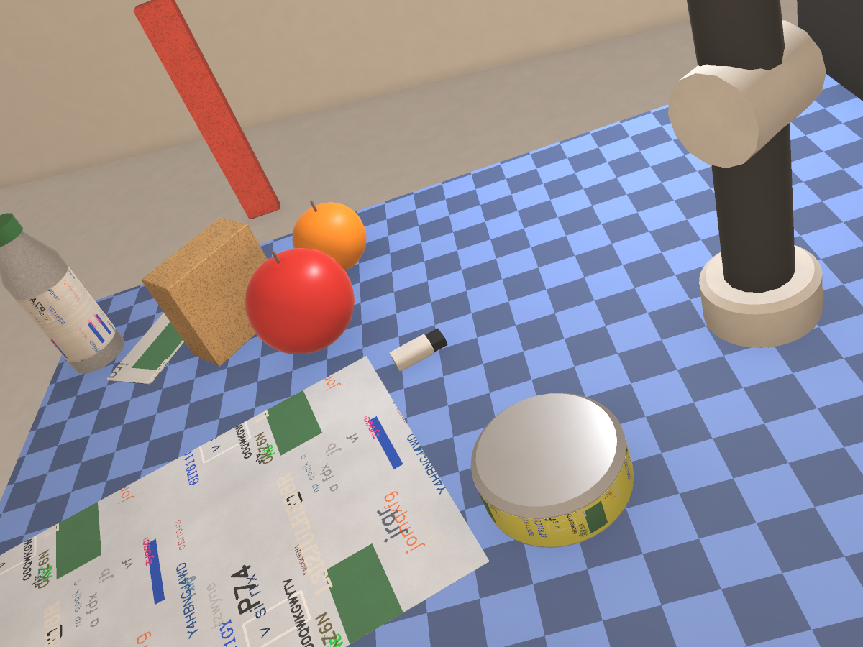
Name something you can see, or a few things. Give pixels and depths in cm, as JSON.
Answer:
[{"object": "bottle", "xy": [56, 300], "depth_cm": 64.7}, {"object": "plug", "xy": [418, 349], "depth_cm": 55.6}]

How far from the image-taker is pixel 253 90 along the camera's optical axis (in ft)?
10.914

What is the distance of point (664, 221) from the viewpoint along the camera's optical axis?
0.594 metres

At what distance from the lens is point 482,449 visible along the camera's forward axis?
436 mm

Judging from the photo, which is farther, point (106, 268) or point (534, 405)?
point (106, 268)

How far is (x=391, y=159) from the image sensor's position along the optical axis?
2.788m

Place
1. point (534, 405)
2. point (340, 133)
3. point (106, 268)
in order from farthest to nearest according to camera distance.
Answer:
1. point (340, 133)
2. point (106, 268)
3. point (534, 405)

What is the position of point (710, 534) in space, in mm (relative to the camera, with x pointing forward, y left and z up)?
(394, -139, -106)

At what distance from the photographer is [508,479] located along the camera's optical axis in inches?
16.33

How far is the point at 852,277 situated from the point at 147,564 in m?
0.479

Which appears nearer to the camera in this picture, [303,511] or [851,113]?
[303,511]

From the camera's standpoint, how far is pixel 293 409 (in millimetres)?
567

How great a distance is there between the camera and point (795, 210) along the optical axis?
0.555 m

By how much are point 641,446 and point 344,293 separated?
245 mm

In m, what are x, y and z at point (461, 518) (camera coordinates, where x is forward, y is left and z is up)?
(0.449, -0.017, -0.111)

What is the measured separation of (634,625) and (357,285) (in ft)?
1.227

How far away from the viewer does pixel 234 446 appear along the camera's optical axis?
21.94 inches

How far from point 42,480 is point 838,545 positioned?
538 mm
